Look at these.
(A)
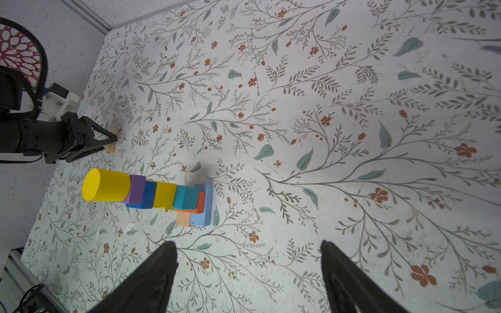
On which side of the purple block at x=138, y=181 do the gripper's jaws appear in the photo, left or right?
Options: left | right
right
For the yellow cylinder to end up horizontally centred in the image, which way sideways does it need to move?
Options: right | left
right
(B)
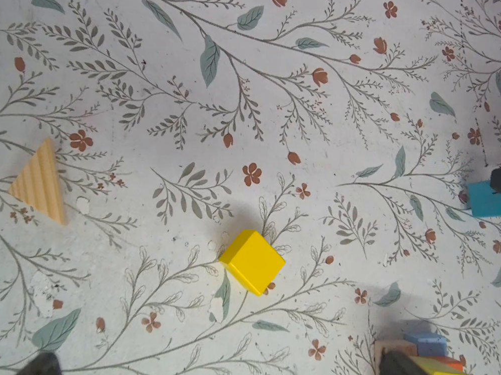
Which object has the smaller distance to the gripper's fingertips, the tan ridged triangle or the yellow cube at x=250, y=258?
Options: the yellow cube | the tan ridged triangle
the yellow cube
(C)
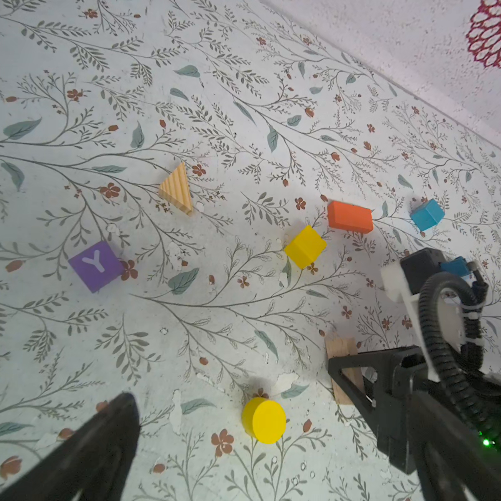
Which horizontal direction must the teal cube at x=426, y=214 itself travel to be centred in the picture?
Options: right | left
left
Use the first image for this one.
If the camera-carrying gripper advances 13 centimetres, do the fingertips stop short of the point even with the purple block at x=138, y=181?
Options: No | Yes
No
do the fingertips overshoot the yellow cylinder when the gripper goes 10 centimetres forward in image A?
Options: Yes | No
Yes
